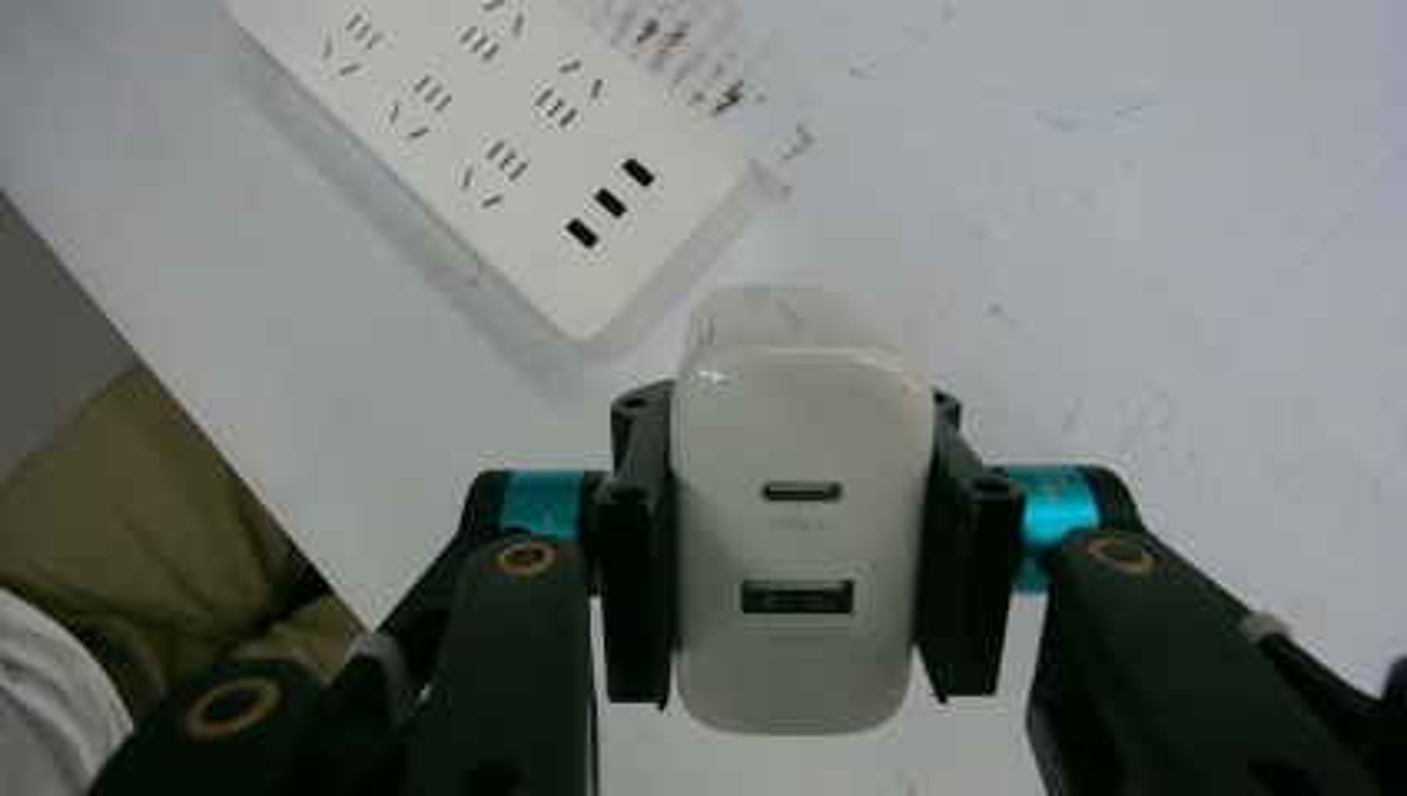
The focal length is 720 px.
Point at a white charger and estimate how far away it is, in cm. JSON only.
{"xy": [804, 399], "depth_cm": 8.2}
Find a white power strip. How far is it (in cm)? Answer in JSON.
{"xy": [579, 174], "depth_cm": 24.7}
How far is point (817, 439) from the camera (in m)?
0.08
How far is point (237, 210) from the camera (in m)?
0.30
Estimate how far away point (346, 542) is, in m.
0.27
